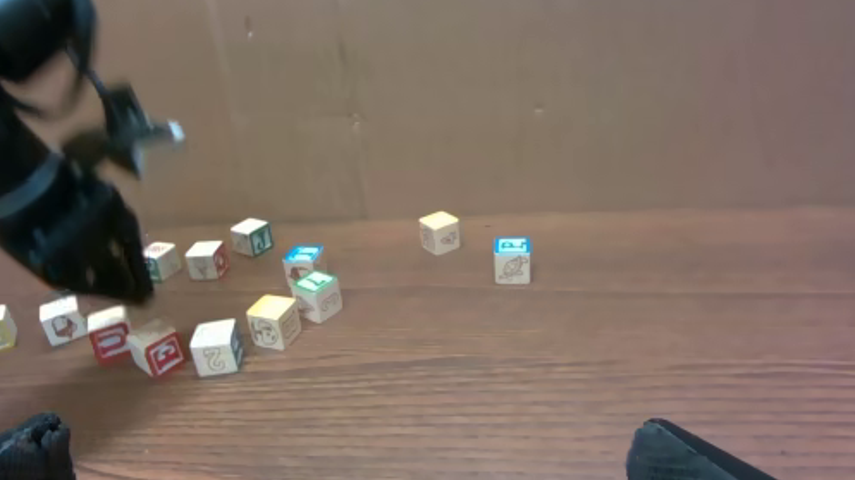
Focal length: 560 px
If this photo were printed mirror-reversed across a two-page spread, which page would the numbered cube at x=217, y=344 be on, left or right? right
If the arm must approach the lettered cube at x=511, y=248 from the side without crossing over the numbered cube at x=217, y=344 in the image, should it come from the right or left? right
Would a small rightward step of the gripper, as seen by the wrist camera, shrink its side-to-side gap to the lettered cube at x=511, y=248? yes
